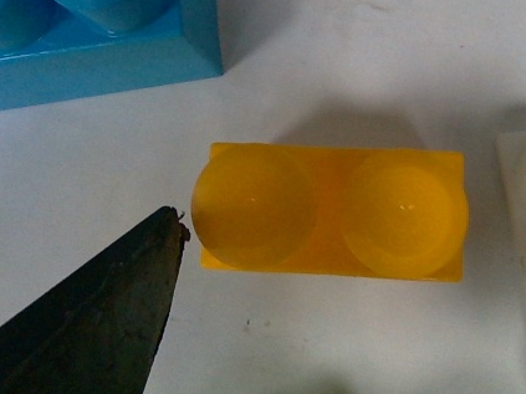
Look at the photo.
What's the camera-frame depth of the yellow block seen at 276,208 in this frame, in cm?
10.4 cm.
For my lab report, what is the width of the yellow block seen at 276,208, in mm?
29 mm.
